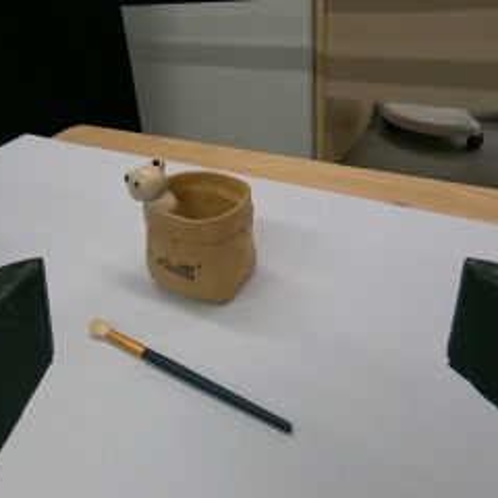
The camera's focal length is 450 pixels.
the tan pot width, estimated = 2.9 inches
